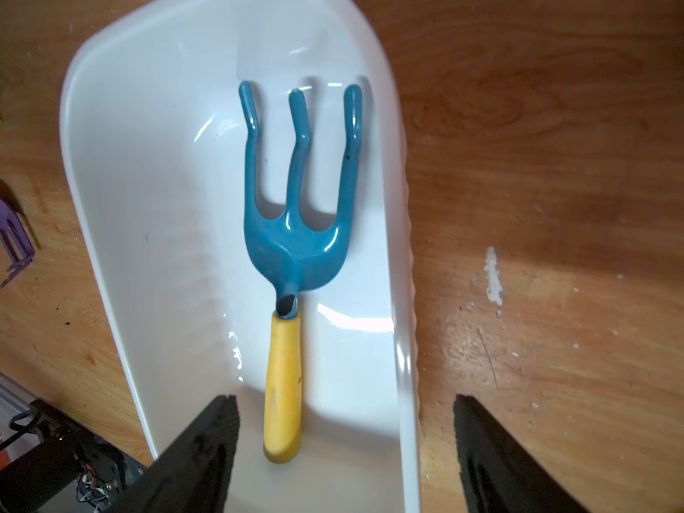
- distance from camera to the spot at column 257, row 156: 6.6 in
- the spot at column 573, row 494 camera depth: 5.8 in
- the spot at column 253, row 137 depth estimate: 6.4 in
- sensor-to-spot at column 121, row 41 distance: 4.7 in
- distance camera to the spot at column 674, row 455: 4.9 in
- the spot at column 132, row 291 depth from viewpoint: 6.6 in
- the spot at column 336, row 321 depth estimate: 7.1 in
